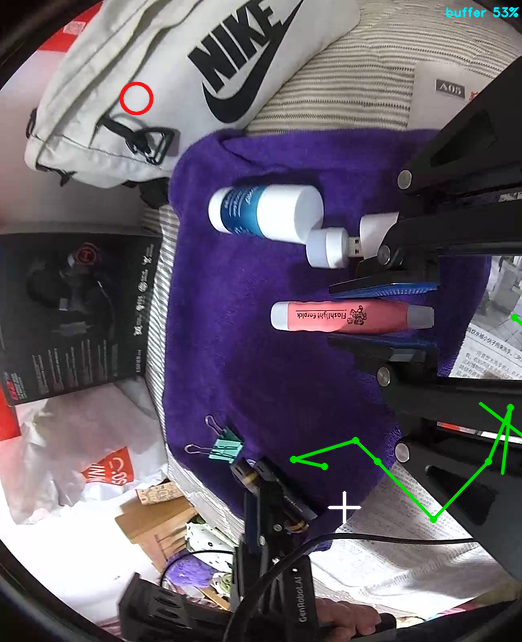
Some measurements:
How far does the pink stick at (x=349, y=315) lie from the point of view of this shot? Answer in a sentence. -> It's 110 millimeters away.
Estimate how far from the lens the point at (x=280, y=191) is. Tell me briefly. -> Estimated at 128 millimeters.
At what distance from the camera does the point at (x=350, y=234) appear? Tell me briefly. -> 141 millimeters from the camera.
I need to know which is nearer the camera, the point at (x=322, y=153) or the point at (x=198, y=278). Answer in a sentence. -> The point at (x=322, y=153) sits closer.
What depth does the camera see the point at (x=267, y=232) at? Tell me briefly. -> Roughly 146 millimeters.
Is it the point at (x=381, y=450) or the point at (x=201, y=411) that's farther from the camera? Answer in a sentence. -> I think the point at (x=201, y=411).
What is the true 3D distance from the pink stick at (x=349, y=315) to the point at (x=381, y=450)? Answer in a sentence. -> I get 103 millimeters.
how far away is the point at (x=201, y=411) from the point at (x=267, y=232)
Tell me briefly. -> About 202 millimeters, straight-line.
